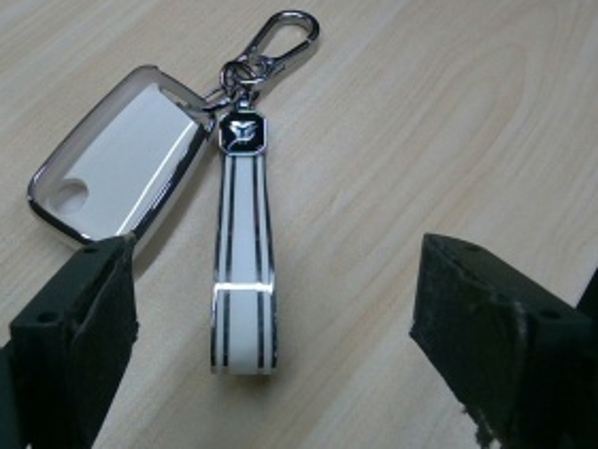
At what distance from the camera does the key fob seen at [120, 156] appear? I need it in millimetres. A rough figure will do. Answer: around 142 mm
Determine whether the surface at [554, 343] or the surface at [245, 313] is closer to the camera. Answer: the surface at [554, 343]
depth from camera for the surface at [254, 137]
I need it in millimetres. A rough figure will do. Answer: around 158 mm
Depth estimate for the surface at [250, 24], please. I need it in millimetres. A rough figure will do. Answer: around 188 mm
